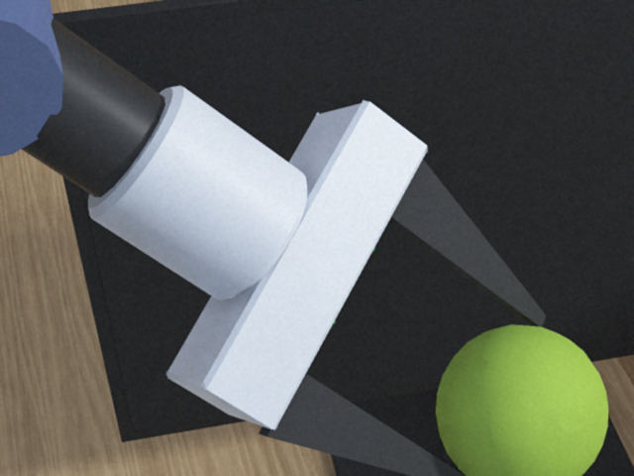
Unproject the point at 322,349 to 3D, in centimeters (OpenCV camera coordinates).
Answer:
(0.3, 7.0, 71.4)

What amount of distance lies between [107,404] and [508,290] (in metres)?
0.493

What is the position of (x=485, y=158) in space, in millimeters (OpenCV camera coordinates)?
(93, -44, 629)

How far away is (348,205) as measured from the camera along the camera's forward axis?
453 mm

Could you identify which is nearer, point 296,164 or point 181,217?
point 181,217

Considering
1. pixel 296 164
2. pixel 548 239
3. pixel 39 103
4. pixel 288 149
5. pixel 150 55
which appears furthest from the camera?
pixel 548 239

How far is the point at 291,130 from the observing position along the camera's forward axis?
0.588 meters

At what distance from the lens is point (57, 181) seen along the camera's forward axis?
1113mm

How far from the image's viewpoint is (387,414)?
0.895 m

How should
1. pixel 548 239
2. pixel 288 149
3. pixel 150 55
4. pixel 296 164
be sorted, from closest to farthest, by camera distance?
pixel 296 164 → pixel 150 55 → pixel 288 149 → pixel 548 239

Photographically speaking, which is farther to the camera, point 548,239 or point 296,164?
point 548,239

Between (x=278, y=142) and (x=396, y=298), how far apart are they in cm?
15.1

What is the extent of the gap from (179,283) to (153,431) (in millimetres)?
136

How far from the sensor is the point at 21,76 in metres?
0.391

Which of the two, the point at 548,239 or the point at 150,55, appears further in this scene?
the point at 548,239

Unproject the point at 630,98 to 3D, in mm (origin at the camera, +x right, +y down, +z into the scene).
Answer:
(170, -76, 621)

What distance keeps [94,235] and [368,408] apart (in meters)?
0.356

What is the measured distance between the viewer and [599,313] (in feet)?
2.446

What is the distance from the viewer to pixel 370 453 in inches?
18.82

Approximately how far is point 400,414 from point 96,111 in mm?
539

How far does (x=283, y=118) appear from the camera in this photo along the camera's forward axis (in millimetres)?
582

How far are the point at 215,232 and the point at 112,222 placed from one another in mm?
39

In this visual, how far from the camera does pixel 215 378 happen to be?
1.403 ft
